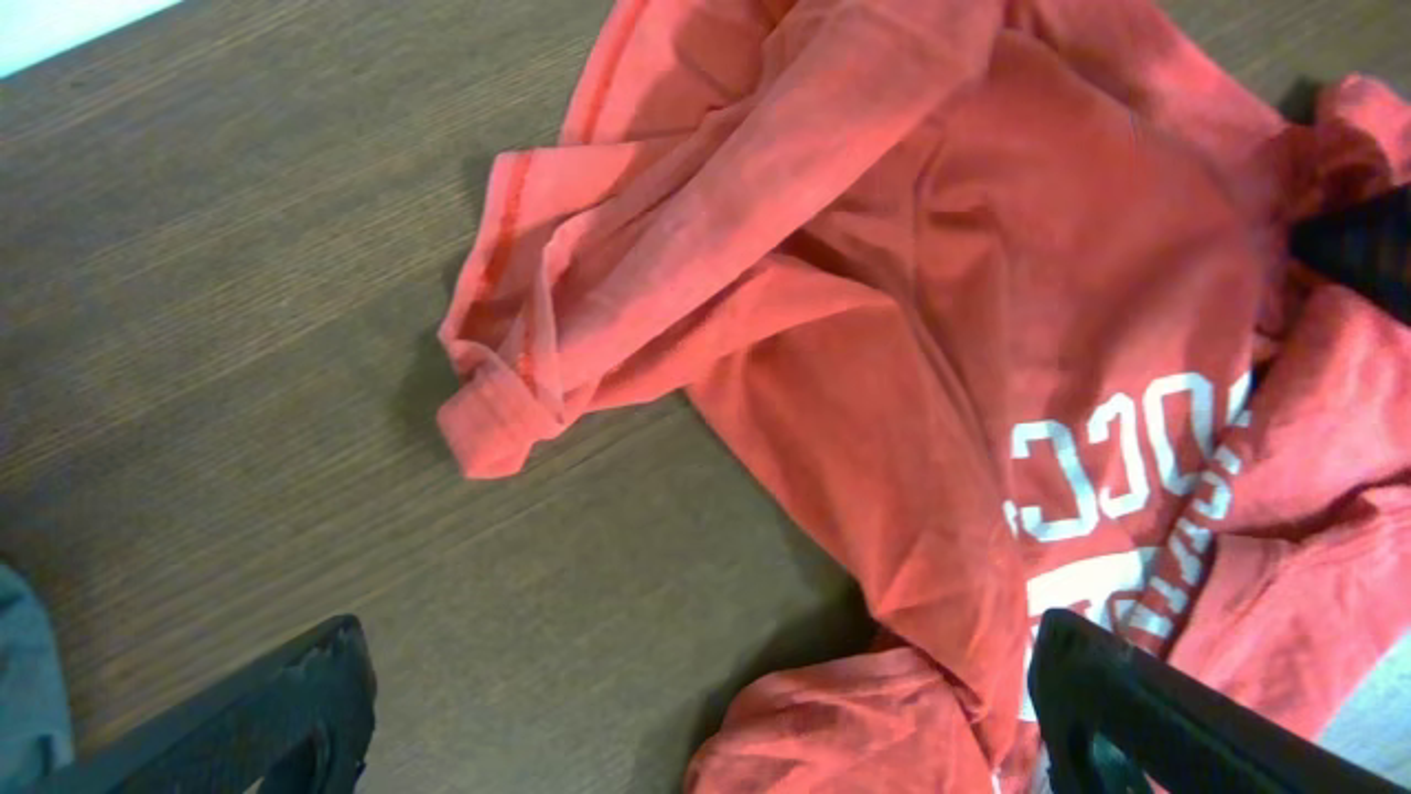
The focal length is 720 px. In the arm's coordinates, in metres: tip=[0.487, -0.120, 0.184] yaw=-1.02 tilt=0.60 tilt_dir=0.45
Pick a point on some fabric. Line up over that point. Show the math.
Fabric: pixel (894, 219)
Spot straight below the gripper: (670, 551)
Gap right in the image: about 0.086 m
Gap up in the image: about 0.132 m
Image right, in the arm's axes = (cos(yaw), sin(yaw)) = (cos(-1.02), sin(-1.02)) = (0.523, -0.852)
Image up, in the arm's axes = (-sin(yaw), cos(yaw)) = (0.852, 0.523)
Move = gap right * image right + gap up * image up = 0.086 * (0.523, -0.852) + 0.132 * (0.852, 0.523) = (0.157, -0.004) m
New position = tip + move = (0.487, -0.120) + (0.157, -0.004) = (0.644, -0.124) m
Length of the move = sqrt(0.157^2 + (-0.004)^2) = 0.157 m
Lined up to begin with (within 0.02 m)? 0.157 >= 0.02, so no
